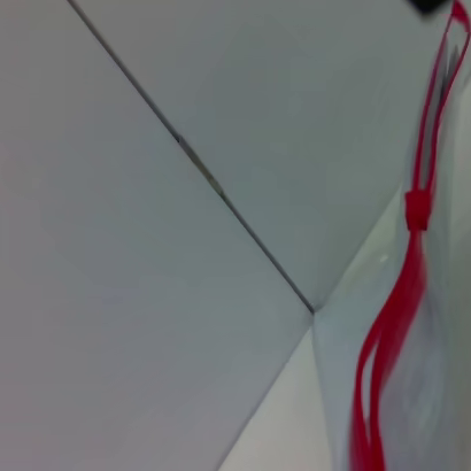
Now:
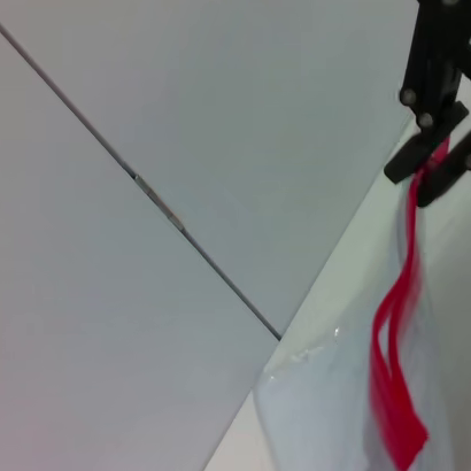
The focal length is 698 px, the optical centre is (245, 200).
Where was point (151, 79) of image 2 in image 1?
[198, 40]
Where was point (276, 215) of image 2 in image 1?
[315, 187]
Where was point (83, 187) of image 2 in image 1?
[127, 146]
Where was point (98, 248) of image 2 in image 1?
[139, 208]
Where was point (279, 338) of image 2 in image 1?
[315, 311]
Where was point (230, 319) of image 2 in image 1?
[265, 290]
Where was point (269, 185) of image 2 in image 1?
[310, 156]
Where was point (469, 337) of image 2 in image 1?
out of view
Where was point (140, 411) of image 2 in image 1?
[174, 375]
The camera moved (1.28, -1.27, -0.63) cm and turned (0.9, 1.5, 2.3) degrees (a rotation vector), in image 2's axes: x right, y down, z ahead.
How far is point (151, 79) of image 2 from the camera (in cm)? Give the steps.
Same point in image 1: (198, 40)
Lens distortion: small
Corrected for the turn = (198, 40) rotated by (-0.9, -1.5, -2.3) degrees = (174, 54)
Shift in y = 54 - 79 = -25 px
Pixels from centre = 54 - 200 = -146 px
Depth = (focal length · move down - pixels from centre · move ahead) / shift = (698 · (-1.27) - (-146) · (-0.63)) / (-25) = (-886.46 - 91.98) / (-25) = -978.44 / (-25) = 39.1 cm
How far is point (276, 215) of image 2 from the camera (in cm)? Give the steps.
Same point in image 1: (315, 187)
Lens distortion: small
Corrected for the turn = (315, 187) rotated by (-0.9, -1.5, -2.3) degrees = (296, 196)
Shift in x = 296 - 276 = 20 px
Pixels from centre = 296 - 245 = 51 px
Depth = (focal length · move right - pixels from centre · move ahead) / shift = (698 · 1.28 - 51 · (-0.63)) / 20 = (893.44 - (-32.13)) / 20 = 925.57 / 20 = 46.3 cm
